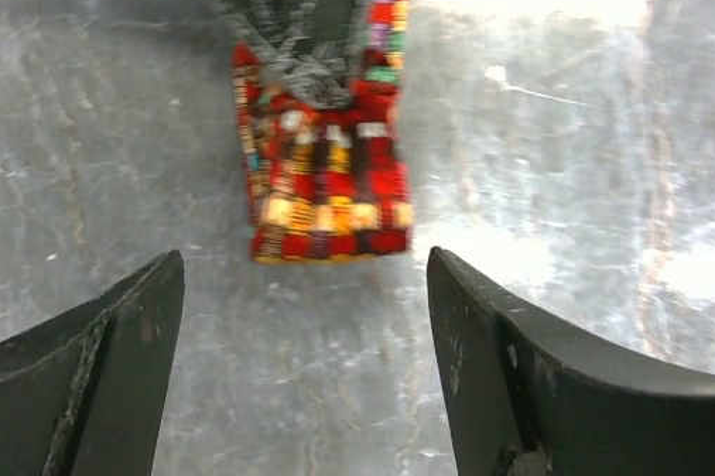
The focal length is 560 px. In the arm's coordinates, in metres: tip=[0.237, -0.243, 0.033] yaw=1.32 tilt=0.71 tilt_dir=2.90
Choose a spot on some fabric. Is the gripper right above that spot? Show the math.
Fabric: at (327, 173)
Going straight down, the gripper lands at: (307, 240)
Offset right in the image ≈ 0.006 m
Offset up in the image ≈ 0.026 m
Image right, in the arm's axes = (cos(yaw), sin(yaw)) = (cos(1.32), sin(1.32)) = (0.248, 0.969)
Image up, in the arm's axes = (-sin(yaw), cos(yaw)) = (-0.969, 0.248)
Move = offset right × image right + offset up × image up = 0.006 × (0.248, 0.969) + 0.026 × (-0.969, 0.248) = (-0.024, 0.012) m
New position = tip + move = (0.237, -0.243) + (-0.024, 0.012) = (0.213, -0.231) m
Length of the move = √((-0.024)² + 0.012²) = 0.027 m
Lined up (within 0.02 m)? 0.027 ≥ 0.02, so no
